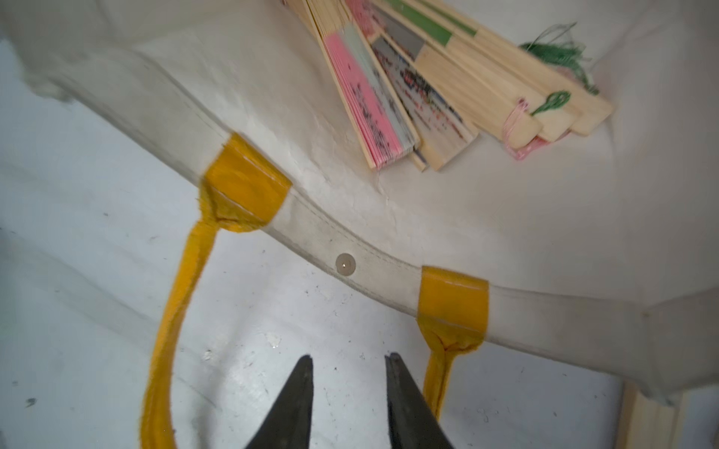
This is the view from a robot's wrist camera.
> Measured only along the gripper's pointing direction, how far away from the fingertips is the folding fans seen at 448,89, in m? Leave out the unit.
0.146
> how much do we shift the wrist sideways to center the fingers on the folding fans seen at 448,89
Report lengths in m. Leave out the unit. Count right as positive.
0.070
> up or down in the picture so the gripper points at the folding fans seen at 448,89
up
